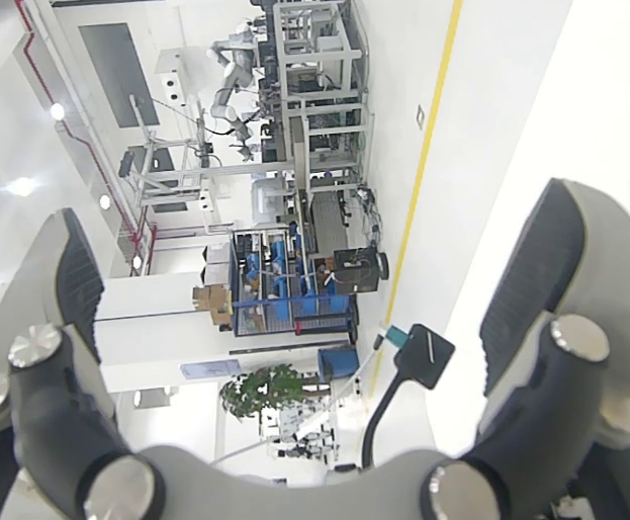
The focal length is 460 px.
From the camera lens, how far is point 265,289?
20.113ft

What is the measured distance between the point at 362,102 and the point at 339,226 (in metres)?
1.433

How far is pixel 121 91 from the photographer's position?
348.37 inches

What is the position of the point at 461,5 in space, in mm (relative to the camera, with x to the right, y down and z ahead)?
(689, -1199, 1952)

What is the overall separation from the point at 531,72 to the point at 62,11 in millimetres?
9804

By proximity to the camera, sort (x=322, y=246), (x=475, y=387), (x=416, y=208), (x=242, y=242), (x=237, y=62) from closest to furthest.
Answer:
(x=475, y=387)
(x=416, y=208)
(x=237, y=62)
(x=322, y=246)
(x=242, y=242)

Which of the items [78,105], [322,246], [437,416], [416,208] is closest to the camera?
[437,416]

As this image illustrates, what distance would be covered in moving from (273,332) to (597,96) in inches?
242.08

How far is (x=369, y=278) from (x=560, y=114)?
4.023m

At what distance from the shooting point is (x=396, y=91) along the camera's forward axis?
3.161 m

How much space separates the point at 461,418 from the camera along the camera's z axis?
27.78 inches

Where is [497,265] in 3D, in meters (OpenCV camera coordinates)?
(0.206, 0.000, 0.528)

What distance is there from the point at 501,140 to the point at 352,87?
265.8cm

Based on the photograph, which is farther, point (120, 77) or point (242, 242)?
point (120, 77)

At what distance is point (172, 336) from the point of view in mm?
6336

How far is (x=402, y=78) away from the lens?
294.7cm

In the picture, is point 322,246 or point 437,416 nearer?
point 437,416

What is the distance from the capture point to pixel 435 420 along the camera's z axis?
845 mm

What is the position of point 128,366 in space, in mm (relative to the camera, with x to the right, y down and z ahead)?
(-2496, 1348, 6245)

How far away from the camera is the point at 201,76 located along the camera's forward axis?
341.70 inches

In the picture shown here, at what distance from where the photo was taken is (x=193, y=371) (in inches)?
255.36

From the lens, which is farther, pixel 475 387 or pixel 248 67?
pixel 248 67

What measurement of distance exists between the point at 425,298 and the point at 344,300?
2.843 meters
